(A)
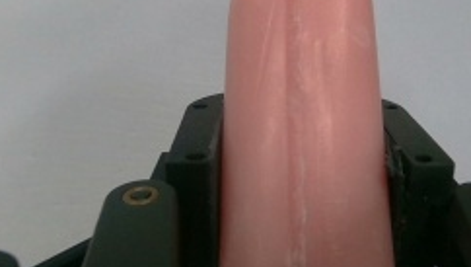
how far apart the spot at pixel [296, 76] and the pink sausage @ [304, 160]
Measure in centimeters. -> That's roughly 1.6 cm.
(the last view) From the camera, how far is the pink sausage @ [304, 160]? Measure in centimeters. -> 7.7 cm.
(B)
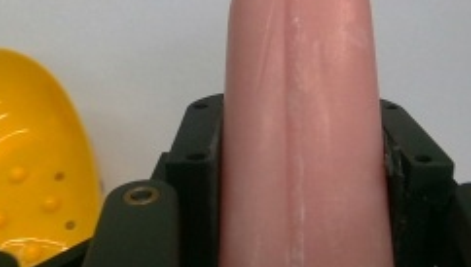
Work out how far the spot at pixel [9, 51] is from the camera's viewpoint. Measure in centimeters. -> About 18.4 cm.
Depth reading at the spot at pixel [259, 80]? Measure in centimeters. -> Its depth is about 8.6 cm.
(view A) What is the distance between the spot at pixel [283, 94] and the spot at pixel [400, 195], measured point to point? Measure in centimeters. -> My estimate is 2.9 cm.
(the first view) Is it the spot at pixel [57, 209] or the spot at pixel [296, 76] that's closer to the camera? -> The spot at pixel [296, 76] is closer to the camera.
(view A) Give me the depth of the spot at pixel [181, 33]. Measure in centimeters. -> 17.2 cm, roughly.
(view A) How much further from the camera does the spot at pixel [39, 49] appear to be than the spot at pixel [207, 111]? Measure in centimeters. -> by 6.2 cm
